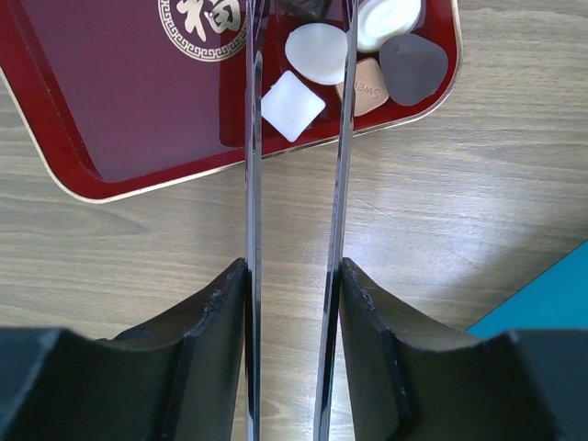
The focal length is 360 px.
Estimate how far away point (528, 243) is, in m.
0.22
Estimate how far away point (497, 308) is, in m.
0.24
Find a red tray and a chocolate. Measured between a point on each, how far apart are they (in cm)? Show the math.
Red tray: at (130, 103), depth ≈ 21.7 cm
Chocolate: at (413, 63), depth ≈ 17.5 cm
Gap in the image plane ≈ 15.9 cm
Depth gap = 21.7 − 17.5 = 4.2 cm
Distance = √(gap in the image plane² + depth gap²) = √(15.9² + 4.2²) = 16.4 cm
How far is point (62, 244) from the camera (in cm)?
25.6
